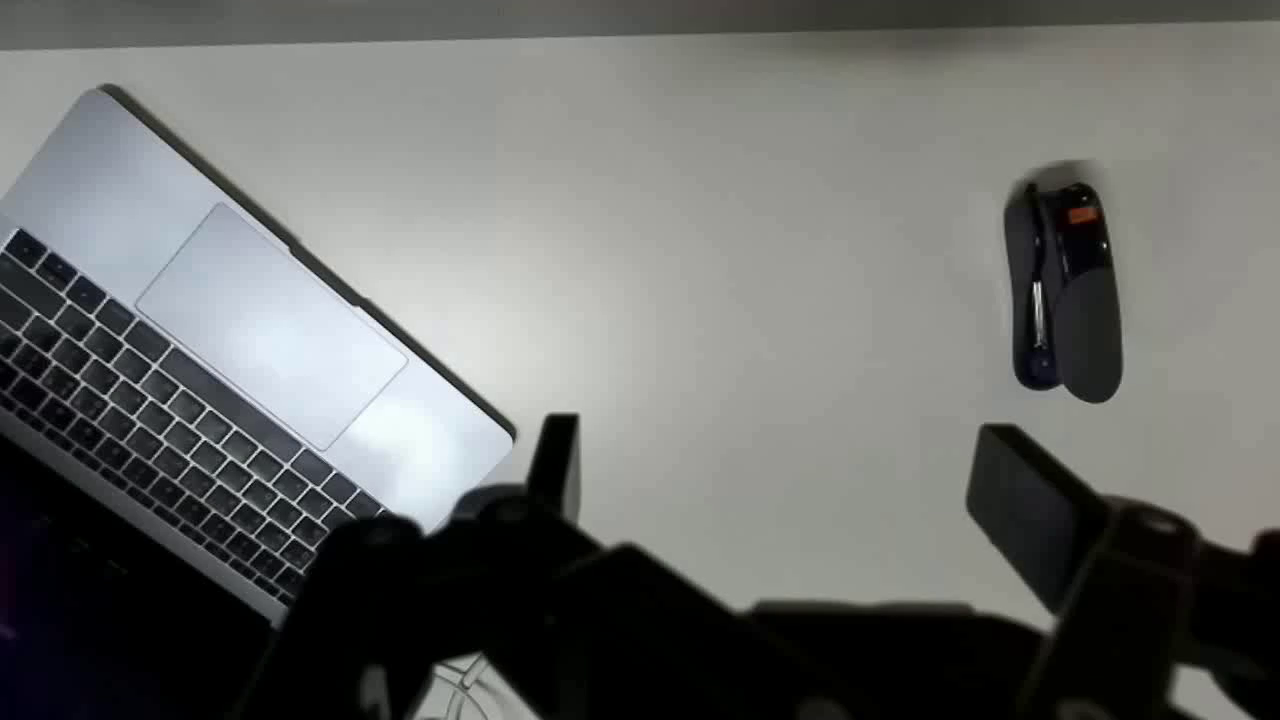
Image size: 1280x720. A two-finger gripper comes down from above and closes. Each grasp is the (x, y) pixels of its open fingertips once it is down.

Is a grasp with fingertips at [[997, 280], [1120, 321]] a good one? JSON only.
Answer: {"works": true}

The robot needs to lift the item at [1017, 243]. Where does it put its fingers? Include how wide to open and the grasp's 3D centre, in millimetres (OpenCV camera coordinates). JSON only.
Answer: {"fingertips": [[996, 248], [1114, 242]], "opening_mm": 72, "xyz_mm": [242, -70, 432]}

